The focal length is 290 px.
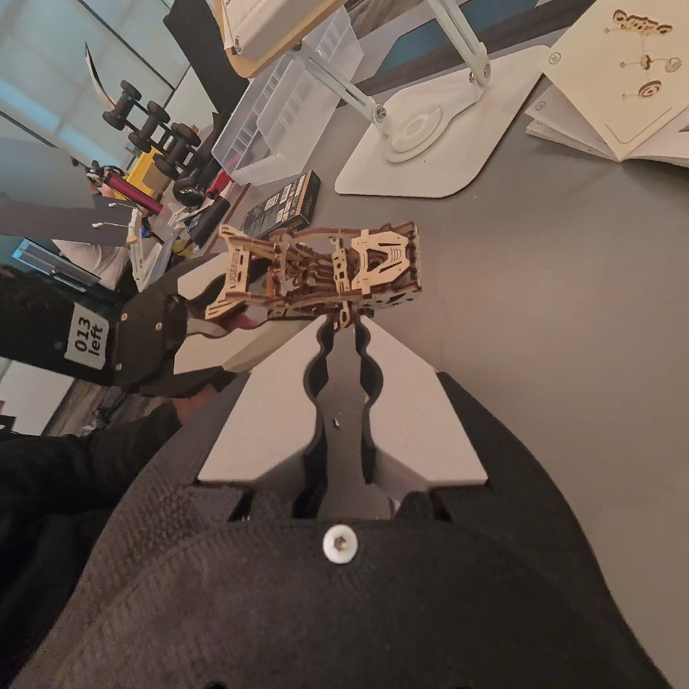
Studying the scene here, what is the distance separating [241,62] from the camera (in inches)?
12.59

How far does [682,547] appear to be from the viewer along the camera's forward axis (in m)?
0.123

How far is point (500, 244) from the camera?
22.8 cm

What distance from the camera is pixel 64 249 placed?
160.5 cm

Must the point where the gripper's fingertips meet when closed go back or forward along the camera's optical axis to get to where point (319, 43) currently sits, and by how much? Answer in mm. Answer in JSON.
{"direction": "forward", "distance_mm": 324}

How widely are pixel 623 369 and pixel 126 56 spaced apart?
18.479 feet

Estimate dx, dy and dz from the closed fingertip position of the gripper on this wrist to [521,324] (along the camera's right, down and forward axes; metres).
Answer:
(0.120, 0.001, 0.044)

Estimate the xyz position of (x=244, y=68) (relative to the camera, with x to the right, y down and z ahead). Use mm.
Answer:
(-110, -306, 320)

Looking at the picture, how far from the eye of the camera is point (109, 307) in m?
1.802

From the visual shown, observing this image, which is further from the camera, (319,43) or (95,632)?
(319,43)

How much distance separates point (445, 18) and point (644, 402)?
1.005 feet

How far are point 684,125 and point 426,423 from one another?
25.1cm

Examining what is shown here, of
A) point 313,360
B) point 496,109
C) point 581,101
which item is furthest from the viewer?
point 496,109

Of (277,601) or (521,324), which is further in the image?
(521,324)

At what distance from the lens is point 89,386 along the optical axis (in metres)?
3.663

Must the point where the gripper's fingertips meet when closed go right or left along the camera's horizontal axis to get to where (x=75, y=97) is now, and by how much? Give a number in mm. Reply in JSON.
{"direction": "left", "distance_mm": 3196}

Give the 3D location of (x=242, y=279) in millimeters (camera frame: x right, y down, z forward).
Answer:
(-55, -35, 155)

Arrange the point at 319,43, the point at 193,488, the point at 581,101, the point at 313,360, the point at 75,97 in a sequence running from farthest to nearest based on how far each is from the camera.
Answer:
the point at 75,97, the point at 319,43, the point at 581,101, the point at 313,360, the point at 193,488

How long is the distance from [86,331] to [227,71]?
1.588 m

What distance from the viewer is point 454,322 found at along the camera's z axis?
0.228 m

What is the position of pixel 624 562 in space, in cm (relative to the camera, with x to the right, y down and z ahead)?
(12.7, 9.9, 13.1)

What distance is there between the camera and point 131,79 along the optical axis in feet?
11.930

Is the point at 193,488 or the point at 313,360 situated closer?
the point at 193,488

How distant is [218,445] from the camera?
0.231ft

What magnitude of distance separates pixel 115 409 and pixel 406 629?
144.97 inches

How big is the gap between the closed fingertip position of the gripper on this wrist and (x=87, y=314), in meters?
0.184

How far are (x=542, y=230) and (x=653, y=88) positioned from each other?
0.319ft
